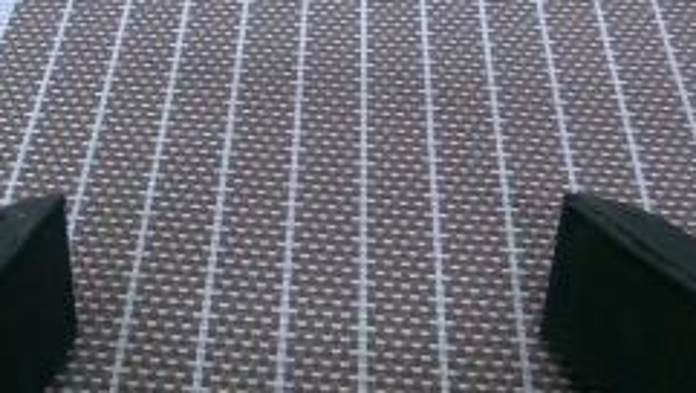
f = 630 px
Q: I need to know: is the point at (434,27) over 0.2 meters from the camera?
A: no
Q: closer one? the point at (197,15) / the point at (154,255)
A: the point at (154,255)
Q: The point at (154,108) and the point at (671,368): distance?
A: 0.093 meters
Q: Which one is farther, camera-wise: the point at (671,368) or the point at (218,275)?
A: the point at (218,275)
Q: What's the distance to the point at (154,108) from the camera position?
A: 0.120 meters
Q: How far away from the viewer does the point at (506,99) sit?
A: 0.130 meters
